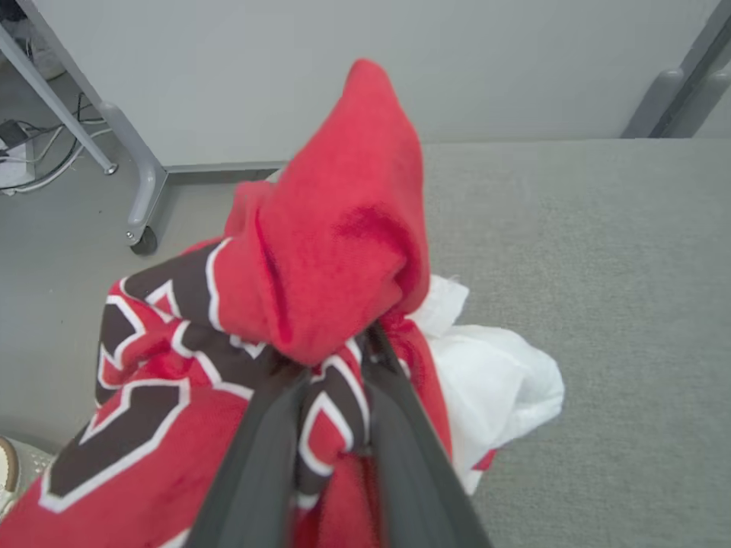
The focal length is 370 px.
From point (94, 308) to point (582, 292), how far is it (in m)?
0.88

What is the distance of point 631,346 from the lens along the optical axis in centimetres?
24.4

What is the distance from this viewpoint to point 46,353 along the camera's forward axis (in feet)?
2.34

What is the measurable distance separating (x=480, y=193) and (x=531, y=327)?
0.13 m

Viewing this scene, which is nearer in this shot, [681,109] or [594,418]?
[594,418]

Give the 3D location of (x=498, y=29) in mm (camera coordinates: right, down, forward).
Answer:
(192, -355, 557)

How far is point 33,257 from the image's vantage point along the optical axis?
2.804ft

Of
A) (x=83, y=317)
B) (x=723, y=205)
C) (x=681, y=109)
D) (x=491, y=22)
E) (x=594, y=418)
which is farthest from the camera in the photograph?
(x=83, y=317)

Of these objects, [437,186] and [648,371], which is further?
[437,186]

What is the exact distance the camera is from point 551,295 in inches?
10.59

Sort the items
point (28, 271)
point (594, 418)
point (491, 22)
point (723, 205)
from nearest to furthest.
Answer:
1. point (594, 418)
2. point (723, 205)
3. point (491, 22)
4. point (28, 271)

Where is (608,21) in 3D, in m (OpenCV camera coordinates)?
(0.340, -0.354, 0.538)

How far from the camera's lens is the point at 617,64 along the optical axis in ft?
1.94

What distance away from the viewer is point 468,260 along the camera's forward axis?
29.2 cm

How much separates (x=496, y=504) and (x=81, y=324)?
86.1 centimetres

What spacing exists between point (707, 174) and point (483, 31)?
38.0 centimetres

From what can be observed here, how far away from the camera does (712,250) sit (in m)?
0.28

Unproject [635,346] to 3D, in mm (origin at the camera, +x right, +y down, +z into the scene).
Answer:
(173, 47, 244)

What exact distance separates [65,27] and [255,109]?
12.63 inches

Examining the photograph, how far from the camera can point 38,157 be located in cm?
105.7

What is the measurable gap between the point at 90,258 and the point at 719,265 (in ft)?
3.49

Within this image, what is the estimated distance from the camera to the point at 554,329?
0.838 ft

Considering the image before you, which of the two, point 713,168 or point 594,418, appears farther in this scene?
point 713,168
